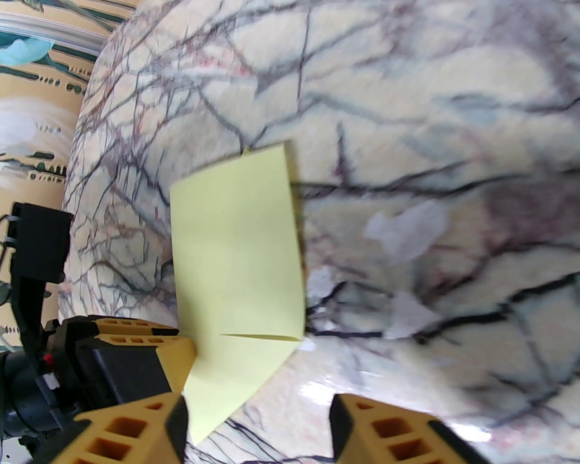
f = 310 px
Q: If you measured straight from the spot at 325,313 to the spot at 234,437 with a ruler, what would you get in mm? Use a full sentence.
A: distance from the spot at 325,313 to the spot at 234,437 is roughly 116 millimetres
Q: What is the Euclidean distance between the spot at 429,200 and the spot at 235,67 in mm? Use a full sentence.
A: The estimated distance from the spot at 235,67 to the spot at 429,200 is 159 millimetres.
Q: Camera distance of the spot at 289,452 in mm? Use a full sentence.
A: The camera is separated from the spot at 289,452 by 142 millimetres.
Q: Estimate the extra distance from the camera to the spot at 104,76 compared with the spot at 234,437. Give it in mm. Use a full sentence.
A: The extra depth of the spot at 104,76 over the spot at 234,437 is 239 millimetres.
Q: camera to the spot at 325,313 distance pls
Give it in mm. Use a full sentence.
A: In camera coordinates, the spot at 325,313 has a depth of 138 millimetres.
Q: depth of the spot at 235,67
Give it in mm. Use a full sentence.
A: The picture puts the spot at 235,67 at a depth of 192 millimetres.
